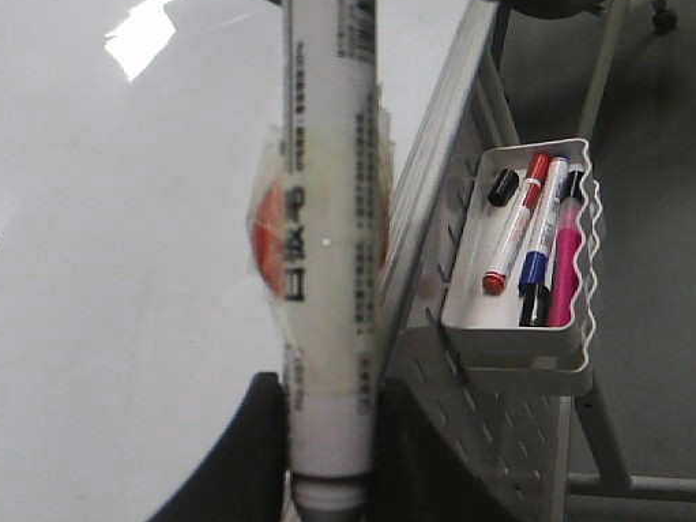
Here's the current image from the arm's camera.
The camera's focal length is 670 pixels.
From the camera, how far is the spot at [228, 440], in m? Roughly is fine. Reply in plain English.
0.09 m from the camera.
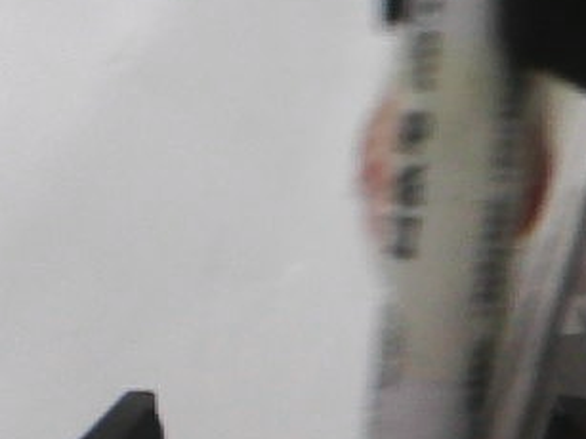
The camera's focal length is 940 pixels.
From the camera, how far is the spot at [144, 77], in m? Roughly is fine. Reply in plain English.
0.29 m from the camera.
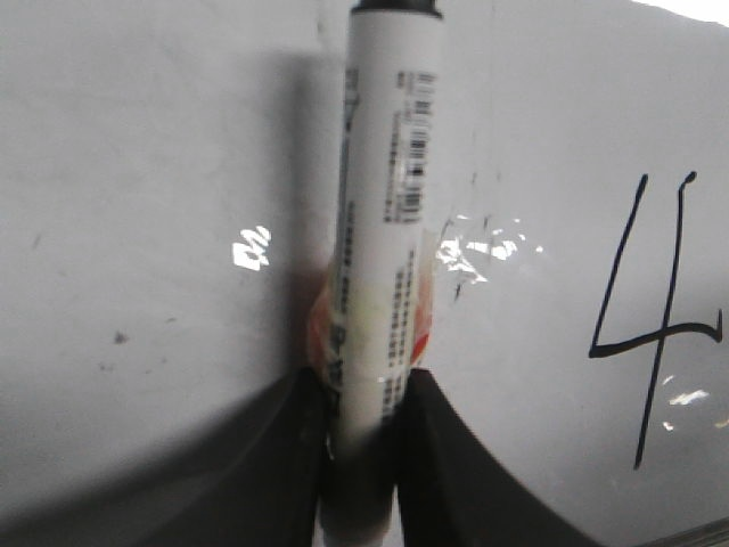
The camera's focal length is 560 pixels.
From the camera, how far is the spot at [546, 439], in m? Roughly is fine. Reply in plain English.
0.17 m from the camera.
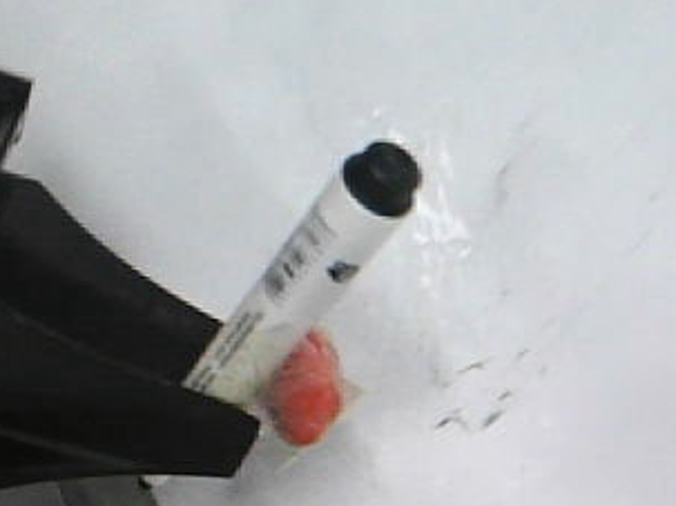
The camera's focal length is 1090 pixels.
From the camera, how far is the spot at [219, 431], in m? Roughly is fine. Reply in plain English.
0.24 m from the camera.
